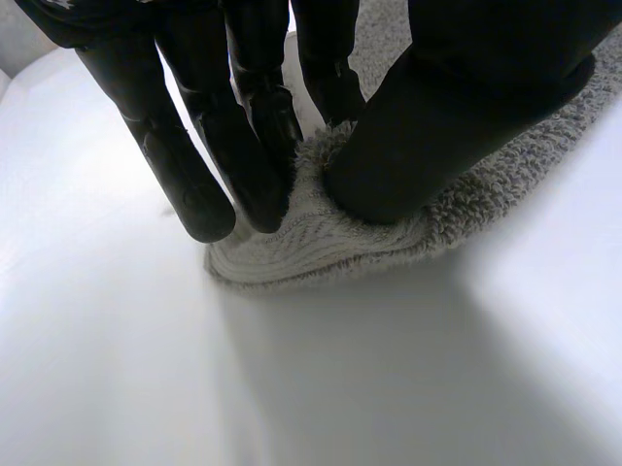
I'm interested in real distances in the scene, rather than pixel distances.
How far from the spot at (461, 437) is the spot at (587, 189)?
0.112 m

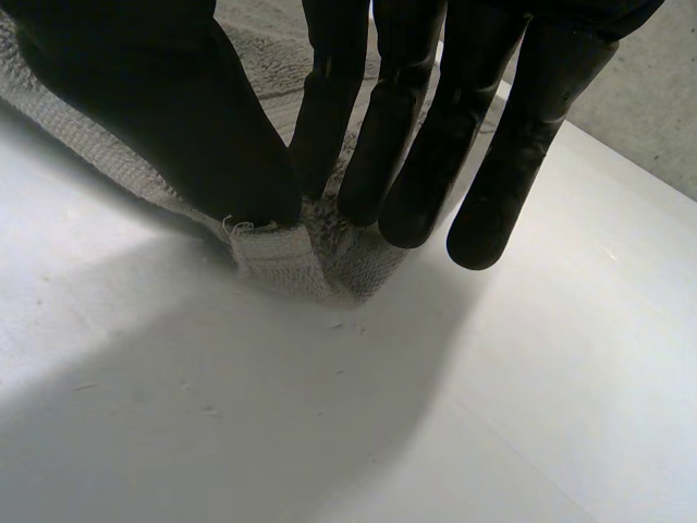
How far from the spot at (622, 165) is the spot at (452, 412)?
0.480 m

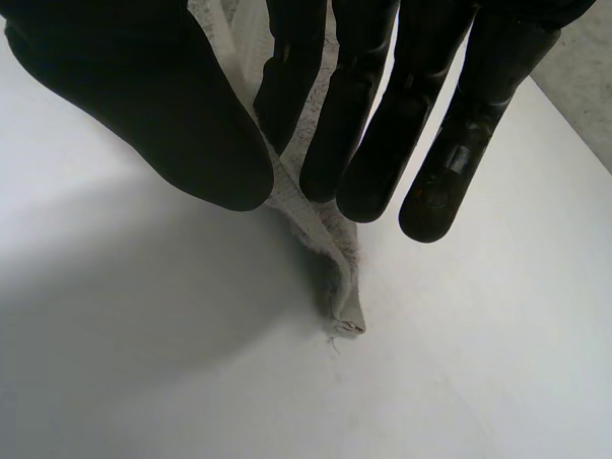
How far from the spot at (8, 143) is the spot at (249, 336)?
0.121 m

